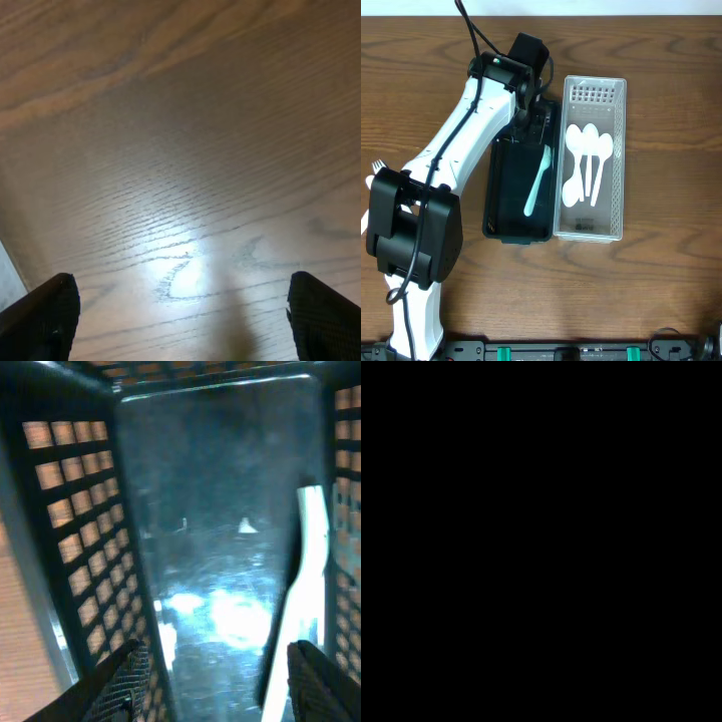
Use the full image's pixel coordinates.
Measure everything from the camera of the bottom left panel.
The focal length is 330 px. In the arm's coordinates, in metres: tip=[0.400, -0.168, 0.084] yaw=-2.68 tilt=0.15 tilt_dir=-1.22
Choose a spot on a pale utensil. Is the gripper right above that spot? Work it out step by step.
Pale utensil: pixel (306, 582)
Where the gripper would land: (207, 552)
Offset right in the picture ≈ 0.055 m
Offset up in the picture ≈ -0.016 m
Picture right, in the arm's axes = (cos(yaw), sin(yaw)) = (cos(-2.68), sin(-2.68)) = (-0.895, -0.445)
Picture up, in the arm's axes = (-sin(yaw), cos(yaw)) = (0.445, -0.895)
Move = offset right · picture right + offset up · picture up = 0.055 · (-0.895, -0.445) + (-0.016) · (0.445, -0.895) = (-0.056, -0.010) m
New position = tip + move = (0.400, -0.168) + (-0.056, -0.010) = (0.344, -0.178) m
Distance to move = √((-0.056)² + (-0.010)²) = 0.057 m
Lined up (within 0.02 m)? 0.057 ≥ 0.02, so no
